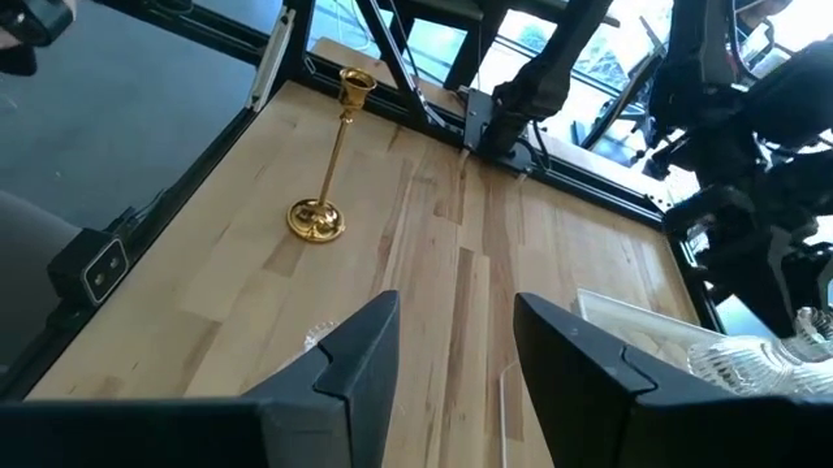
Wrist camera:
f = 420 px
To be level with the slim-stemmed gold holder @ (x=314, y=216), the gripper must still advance 368 millimeters.
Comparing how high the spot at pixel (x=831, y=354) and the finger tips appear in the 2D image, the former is lower.
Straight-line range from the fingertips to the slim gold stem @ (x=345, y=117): 319 millimeters.
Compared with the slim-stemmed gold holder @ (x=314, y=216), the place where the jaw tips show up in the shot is lower.
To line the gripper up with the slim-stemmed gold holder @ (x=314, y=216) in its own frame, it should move 138 millimeters left and 97 millimeters down.
